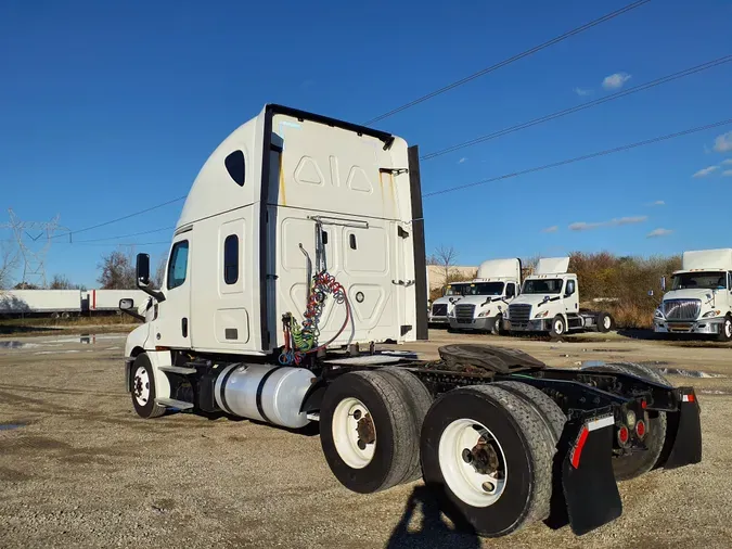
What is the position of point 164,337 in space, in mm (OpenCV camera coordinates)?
(-3016, 949, 9234)

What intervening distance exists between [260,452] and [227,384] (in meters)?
1.09

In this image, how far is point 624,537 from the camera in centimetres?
446

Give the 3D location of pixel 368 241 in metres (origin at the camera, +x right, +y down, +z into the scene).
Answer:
(0.03, -0.44, 8.25)

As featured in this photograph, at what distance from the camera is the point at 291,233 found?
24.4 feet

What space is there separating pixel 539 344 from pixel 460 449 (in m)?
18.8

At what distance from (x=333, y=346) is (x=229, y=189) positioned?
7.74ft

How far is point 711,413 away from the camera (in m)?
8.73

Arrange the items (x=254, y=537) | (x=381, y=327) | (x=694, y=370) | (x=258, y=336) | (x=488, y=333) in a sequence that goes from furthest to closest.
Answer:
(x=488, y=333) > (x=694, y=370) > (x=381, y=327) > (x=258, y=336) > (x=254, y=537)

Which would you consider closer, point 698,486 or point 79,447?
point 698,486

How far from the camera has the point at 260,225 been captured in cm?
693

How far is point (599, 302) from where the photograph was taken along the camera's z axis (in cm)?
3753

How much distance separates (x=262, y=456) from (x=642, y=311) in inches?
1174

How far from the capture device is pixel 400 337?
28.1 ft

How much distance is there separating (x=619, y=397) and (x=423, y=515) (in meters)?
1.79

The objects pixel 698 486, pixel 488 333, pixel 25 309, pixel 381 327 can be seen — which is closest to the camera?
pixel 698 486

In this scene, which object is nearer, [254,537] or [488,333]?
[254,537]

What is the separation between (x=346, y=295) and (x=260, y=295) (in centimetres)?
136

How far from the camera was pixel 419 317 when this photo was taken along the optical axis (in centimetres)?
852

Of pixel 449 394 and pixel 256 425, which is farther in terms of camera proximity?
pixel 256 425

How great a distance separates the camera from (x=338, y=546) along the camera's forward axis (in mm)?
4379

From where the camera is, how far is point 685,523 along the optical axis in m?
4.70

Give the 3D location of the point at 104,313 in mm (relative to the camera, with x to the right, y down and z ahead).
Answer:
(-24267, 3575, 57344)
